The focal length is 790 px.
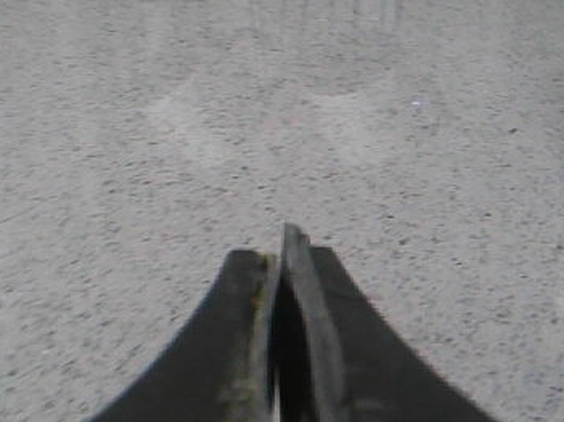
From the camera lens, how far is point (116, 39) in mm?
502

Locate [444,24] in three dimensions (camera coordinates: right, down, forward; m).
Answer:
(0.111, -0.127, 0.529)

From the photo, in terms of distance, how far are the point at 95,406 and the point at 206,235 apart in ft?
0.314

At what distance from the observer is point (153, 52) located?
1.604 ft

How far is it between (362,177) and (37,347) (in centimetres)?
17.1

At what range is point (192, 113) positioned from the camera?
0.432 m

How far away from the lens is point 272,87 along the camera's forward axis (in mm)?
458

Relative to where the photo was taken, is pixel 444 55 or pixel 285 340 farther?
pixel 444 55

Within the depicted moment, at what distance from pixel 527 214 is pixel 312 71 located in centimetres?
16.4

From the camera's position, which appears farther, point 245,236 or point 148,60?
point 148,60

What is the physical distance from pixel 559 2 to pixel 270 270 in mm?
517

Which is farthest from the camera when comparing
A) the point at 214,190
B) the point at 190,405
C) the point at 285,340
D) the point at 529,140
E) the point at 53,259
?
the point at 529,140

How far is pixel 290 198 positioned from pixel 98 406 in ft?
0.447

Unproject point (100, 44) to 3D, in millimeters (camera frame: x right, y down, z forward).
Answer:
(-116, -107, 495)

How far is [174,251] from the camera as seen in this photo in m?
0.346

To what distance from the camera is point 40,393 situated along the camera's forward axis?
0.287 metres

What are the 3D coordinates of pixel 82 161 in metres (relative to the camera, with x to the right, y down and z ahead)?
(-0.100, -0.025, 0.395)

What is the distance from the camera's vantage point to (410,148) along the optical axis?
411 mm

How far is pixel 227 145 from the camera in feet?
1.343

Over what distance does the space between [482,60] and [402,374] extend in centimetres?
43.5

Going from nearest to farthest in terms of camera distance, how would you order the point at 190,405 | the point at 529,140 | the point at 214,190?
1. the point at 190,405
2. the point at 214,190
3. the point at 529,140

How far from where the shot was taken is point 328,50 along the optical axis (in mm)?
496
